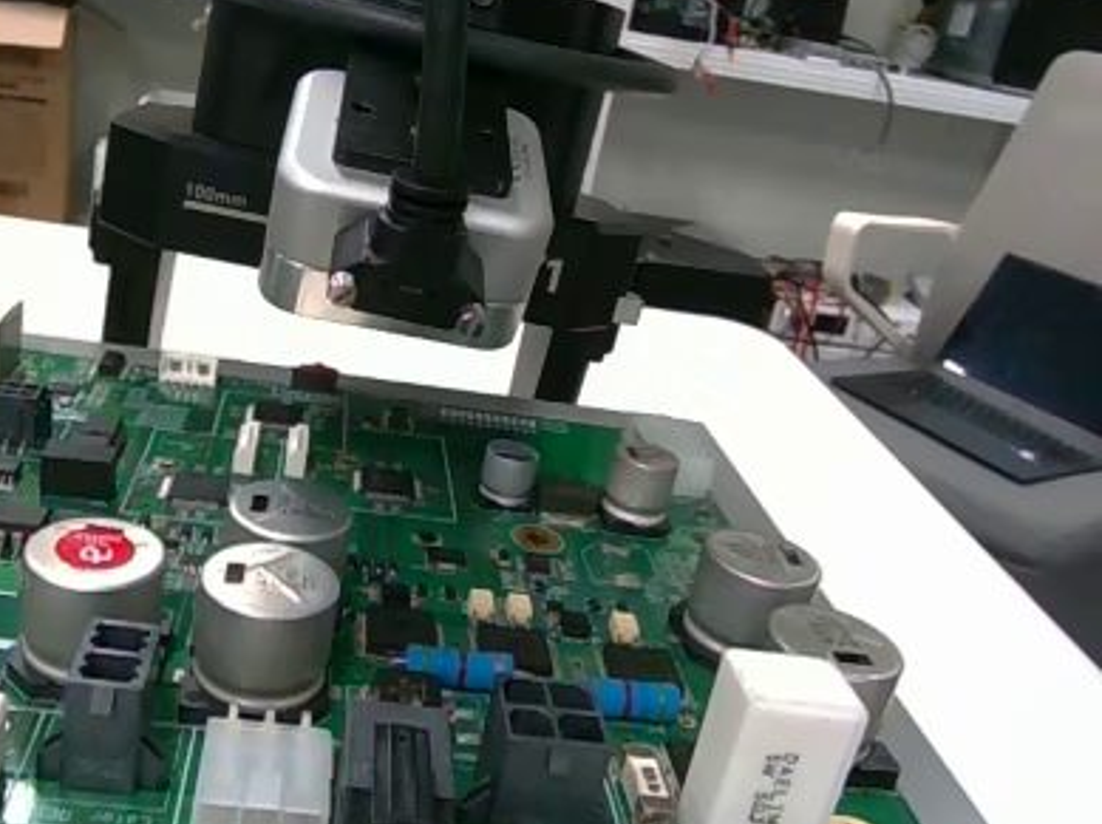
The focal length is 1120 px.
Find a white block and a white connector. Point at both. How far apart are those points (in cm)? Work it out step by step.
White block: pixel (777, 757), depth ~ 12.4 cm
White connector: pixel (259, 805), depth ~ 11.7 cm
Offset across the image ~ 5.7 cm
Depth offset = 12.4 - 11.7 = 0.7 cm
Straight-line distance = sqrt(offset across the image**2 + depth offset**2) = sqrt(5.7**2 + 0.7**2) = 5.7 cm
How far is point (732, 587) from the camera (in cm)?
16.8
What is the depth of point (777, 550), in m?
0.175
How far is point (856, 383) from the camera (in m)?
1.578
